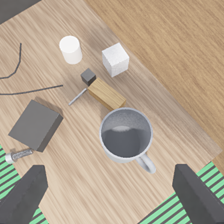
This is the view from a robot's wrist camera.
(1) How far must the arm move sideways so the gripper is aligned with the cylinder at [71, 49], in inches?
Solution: 3.2 to the left
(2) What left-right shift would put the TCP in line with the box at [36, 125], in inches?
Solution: 5.7 to the left
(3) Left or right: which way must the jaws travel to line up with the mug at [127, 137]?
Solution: right
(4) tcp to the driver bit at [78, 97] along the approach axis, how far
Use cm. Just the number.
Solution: 28.3
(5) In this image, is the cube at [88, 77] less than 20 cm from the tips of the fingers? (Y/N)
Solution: N.
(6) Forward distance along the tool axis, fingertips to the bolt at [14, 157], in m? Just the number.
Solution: 0.202
